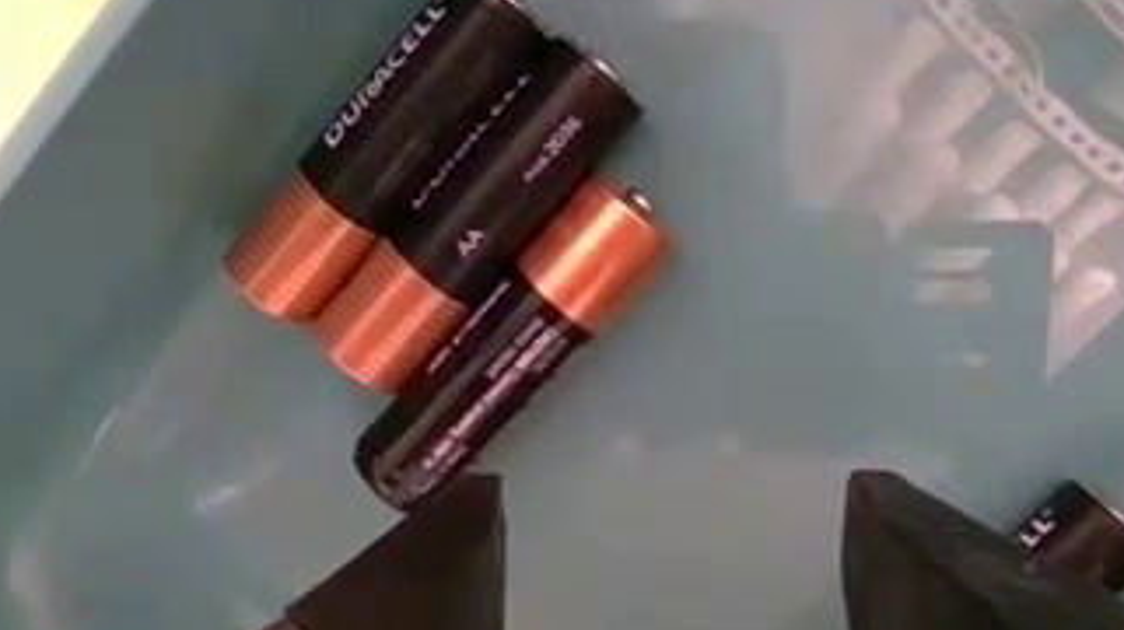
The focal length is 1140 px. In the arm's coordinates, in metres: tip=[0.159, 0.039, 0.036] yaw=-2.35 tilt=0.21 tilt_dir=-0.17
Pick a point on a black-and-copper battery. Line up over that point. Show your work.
Black-and-copper battery: pixel (467, 43)
Where the gripper would land: (675, 414)
Gap right in the image ~ -0.025 m
Gap up in the image ~ 0.048 m
Image right, in the arm's axes = (cos(yaw), sin(yaw)) = (cos(-2.35), sin(-2.35)) = (-0.703, -0.711)
Image up, in the arm's axes = (-sin(yaw), cos(yaw)) = (0.711, -0.703)
Move = gap right * image right + gap up * image up = -0.025 * (-0.703, -0.711) + 0.048 * (0.711, -0.703) = (0.052, -0.016) m
New position = tip + move = (0.159, 0.039) + (0.052, -0.016) = (0.211, 0.023) m
Length of the move = sqrt(0.052**2 + (-0.016)**2) = 0.054 m
Already lined up (within 0.02 m)? 0.054 >= 0.02, so no
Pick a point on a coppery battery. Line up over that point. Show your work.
Coppery battery: pixel (509, 180)
Where the gripper would land: (675, 414)
Gap right in the image ~ -0.020 m
Gap up in the image ~ 0.032 m
Image right, in the arm's axes = (cos(yaw), sin(yaw)) = (cos(-2.35), sin(-2.35)) = (-0.703, -0.711)
Image up, in the arm's axes = (-sin(yaw), cos(yaw)) = (0.711, -0.703)
Move = gap right * image right + gap up * image up = -0.020 * (-0.703, -0.711) + 0.032 * (0.711, -0.703) = (0.037, -0.008) m
New position = tip + move = (0.159, 0.039) + (0.037, -0.008) = (0.196, 0.031) m
Length of the move = sqrt(0.037**2 + (-0.008)**2) = 0.038 m
Already lined up (within 0.02 m)? 0.038 >= 0.02, so no
